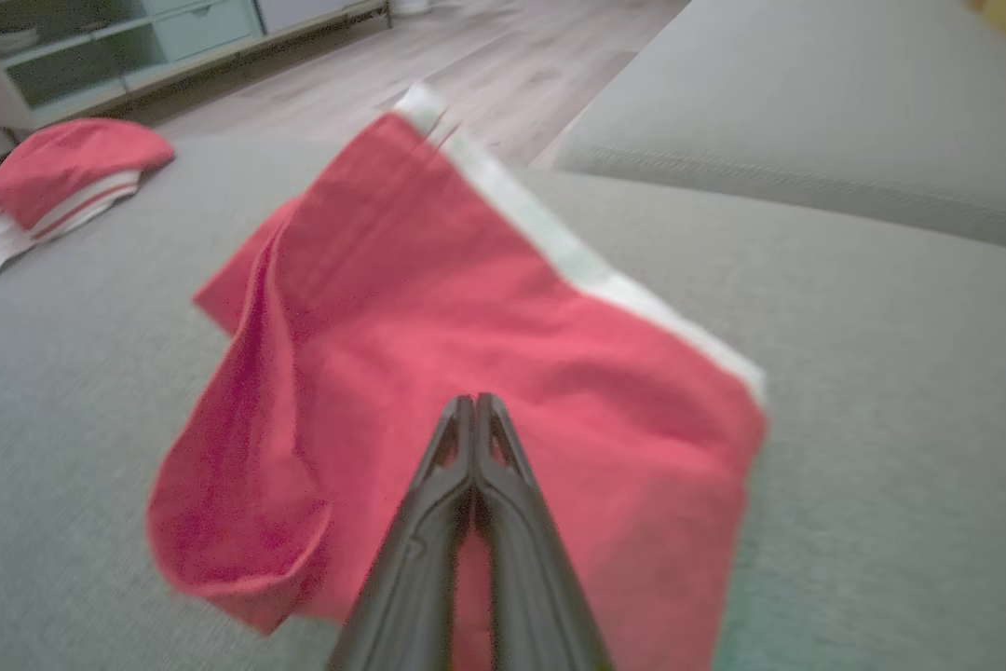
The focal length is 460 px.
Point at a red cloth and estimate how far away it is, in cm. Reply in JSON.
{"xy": [469, 298], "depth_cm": 14.3}
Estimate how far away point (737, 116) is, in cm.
44.6
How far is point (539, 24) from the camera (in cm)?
236.0
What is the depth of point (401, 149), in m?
0.142
